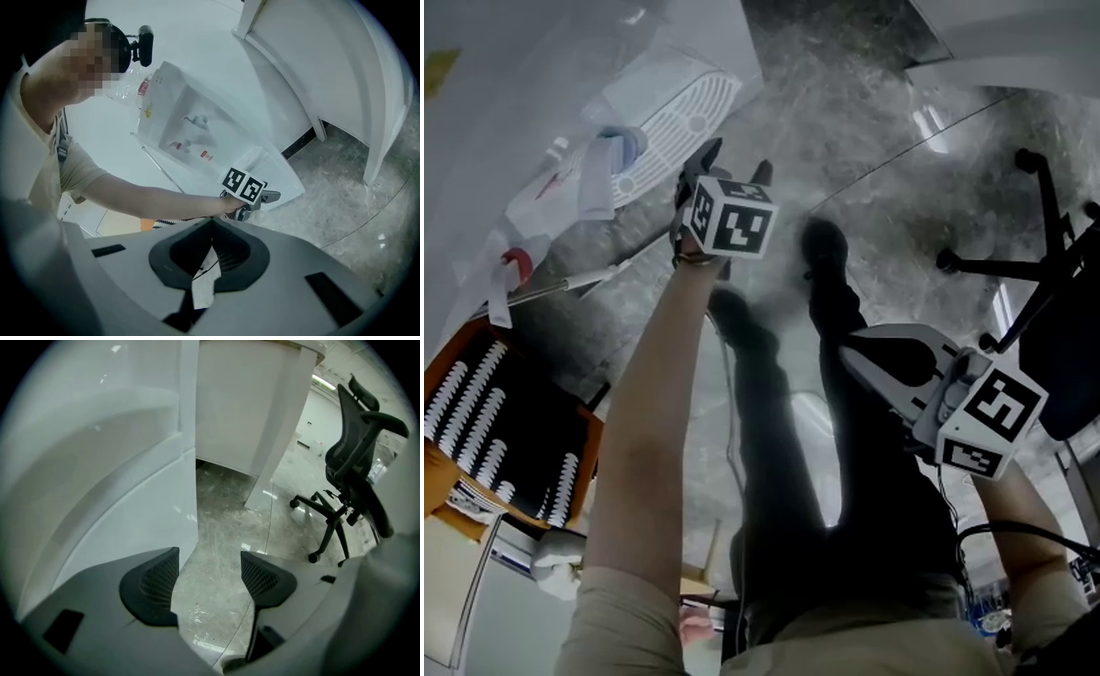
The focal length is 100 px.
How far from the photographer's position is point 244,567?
84 millimetres

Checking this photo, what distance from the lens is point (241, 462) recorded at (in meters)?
0.430

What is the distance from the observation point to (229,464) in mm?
462

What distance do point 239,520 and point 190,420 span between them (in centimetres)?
49.4

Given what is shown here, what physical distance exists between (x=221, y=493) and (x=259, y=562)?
22.69 inches

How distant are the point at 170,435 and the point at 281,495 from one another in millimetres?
844

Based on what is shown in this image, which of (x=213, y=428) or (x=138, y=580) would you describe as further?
(x=213, y=428)

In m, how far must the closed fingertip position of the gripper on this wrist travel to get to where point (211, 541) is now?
0.343

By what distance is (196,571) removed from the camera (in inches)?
13.85

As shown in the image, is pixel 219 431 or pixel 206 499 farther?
pixel 206 499

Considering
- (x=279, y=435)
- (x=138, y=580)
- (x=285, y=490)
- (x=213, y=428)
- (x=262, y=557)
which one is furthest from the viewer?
(x=285, y=490)

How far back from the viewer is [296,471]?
1.035 m

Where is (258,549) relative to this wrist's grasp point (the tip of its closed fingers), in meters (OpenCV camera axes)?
(0.220, 0.154, 0.315)

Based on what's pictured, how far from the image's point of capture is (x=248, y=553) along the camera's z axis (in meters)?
0.082

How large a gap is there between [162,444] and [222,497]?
549mm

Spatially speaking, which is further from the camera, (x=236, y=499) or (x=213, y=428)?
(x=236, y=499)

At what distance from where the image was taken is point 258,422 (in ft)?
0.927

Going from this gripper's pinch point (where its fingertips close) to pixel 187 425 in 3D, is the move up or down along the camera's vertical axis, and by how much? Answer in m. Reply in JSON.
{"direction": "up", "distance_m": 0.137}

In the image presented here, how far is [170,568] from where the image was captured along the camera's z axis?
2.90 inches

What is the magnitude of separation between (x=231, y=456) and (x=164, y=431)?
425mm

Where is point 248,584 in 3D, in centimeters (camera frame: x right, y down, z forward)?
(3.5, 7.3, 7.5)

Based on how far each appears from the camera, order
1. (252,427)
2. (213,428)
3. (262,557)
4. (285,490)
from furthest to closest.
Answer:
1. (285,490)
2. (213,428)
3. (252,427)
4. (262,557)

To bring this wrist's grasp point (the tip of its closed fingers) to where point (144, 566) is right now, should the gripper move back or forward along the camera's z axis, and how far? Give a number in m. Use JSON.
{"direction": "back", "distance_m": 0.059}

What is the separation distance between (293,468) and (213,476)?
122.0 centimetres

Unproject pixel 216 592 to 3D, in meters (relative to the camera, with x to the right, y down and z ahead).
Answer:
(0.022, 0.331, 0.307)

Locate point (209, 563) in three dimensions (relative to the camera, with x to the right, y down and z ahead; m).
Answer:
(-0.003, 0.239, 0.376)

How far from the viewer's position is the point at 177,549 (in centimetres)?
8.7
